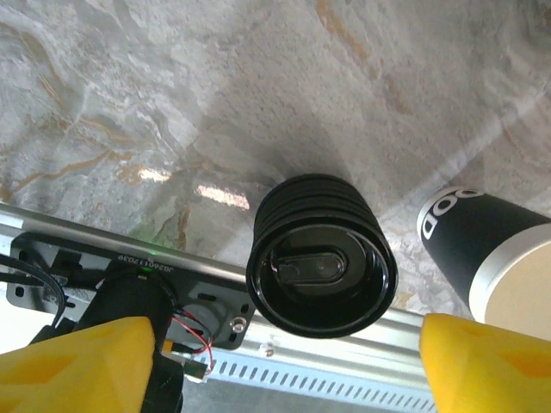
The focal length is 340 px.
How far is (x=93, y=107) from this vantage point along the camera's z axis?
23.0cm

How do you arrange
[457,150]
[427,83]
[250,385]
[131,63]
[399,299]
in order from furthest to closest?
[250,385], [399,299], [457,150], [427,83], [131,63]

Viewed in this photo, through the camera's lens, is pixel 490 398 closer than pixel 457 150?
Yes

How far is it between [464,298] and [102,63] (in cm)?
27.8

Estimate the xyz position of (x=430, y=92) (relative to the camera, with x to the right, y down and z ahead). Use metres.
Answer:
(0.111, -0.084, 0.247)

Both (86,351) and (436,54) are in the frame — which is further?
(436,54)

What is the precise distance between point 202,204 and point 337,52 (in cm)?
14.9

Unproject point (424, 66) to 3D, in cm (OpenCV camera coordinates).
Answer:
(10.3, -10.0, 23.9)

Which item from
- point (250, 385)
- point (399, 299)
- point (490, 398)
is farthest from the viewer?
point (250, 385)

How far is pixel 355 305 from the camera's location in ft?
0.724

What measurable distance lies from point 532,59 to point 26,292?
433mm

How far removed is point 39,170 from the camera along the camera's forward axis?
0.800 ft

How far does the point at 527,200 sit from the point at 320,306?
0.694 feet

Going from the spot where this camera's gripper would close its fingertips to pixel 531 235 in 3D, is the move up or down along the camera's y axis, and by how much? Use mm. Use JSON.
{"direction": "up", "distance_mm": 19}

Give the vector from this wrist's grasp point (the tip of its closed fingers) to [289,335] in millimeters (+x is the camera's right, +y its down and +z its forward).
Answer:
(8, 90, 236)

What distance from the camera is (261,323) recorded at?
0.320 m

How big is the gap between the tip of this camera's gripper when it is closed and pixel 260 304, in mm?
122

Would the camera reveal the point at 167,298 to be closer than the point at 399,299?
Yes

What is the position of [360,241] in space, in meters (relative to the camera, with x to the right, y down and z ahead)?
(0.049, 0.021, 0.207)

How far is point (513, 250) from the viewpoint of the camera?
7.18 inches

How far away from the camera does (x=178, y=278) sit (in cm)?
28.5

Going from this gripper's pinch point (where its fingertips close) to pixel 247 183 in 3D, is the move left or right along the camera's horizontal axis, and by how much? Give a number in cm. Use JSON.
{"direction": "left", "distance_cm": 2.6}

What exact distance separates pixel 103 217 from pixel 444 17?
288 millimetres

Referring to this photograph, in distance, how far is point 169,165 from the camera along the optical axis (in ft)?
0.824

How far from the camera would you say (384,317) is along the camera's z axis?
0.331 m

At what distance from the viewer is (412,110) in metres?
0.251

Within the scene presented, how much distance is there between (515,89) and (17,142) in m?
0.365
